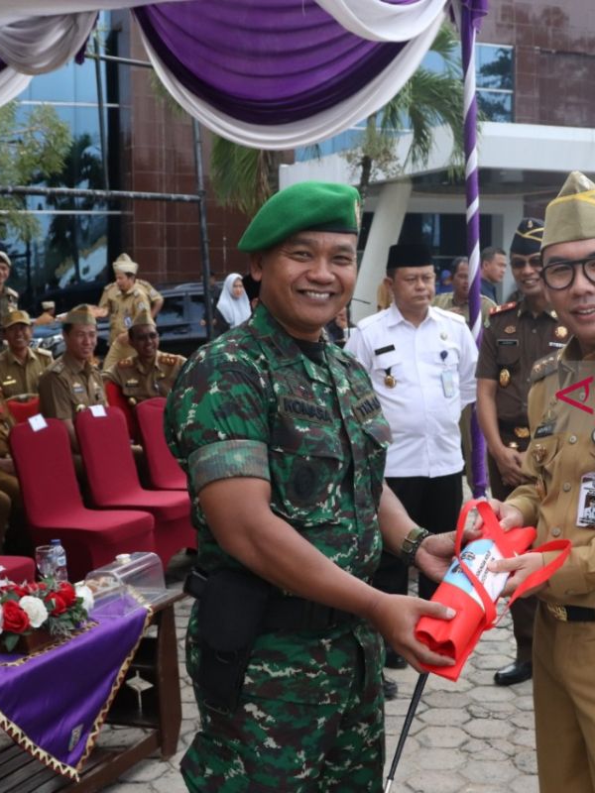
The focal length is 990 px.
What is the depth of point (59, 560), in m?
3.97
